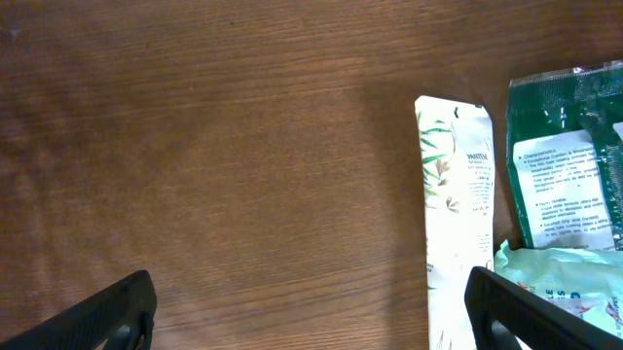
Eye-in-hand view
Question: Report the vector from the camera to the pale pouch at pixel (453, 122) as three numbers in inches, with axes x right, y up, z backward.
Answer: 3.6, 1.4, -8.0

